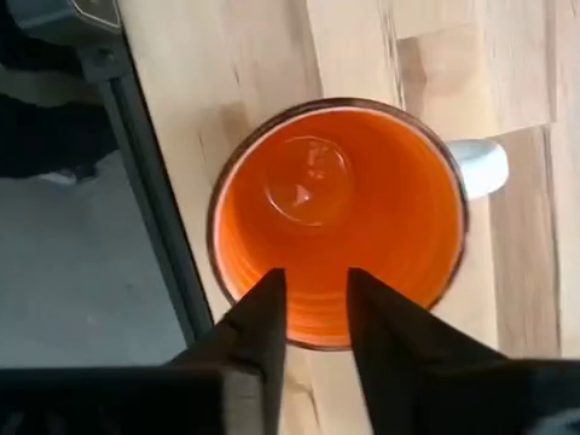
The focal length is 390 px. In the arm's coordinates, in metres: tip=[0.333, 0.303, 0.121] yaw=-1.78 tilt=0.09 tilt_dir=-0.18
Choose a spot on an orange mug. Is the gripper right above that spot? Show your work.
Orange mug: pixel (338, 218)
Spot straight below the gripper: (302, 195)
Offset right in the image ≈ 0.021 m
Offset up in the image ≈ -0.013 m
Image right, in the arm's axes = (cos(yaw), sin(yaw)) = (cos(-1.78), sin(-1.78)) = (-0.208, -0.978)
Image up, in the arm's axes = (-sin(yaw), cos(yaw)) = (0.978, -0.208)
Move = offset right * image right + offset up * image up = 0.021 * (-0.208, -0.978) + (-0.013) * (0.978, -0.208) = (-0.017, -0.018) m
Goal = tip + move = (0.333, 0.303) + (-0.017, -0.018) = (0.316, 0.285) m
Length of the move = sqrt((-0.017)^2 + (-0.018)^2) = 0.025 m
Lined up (within 0.02 m)? 0.025 >= 0.02, so no
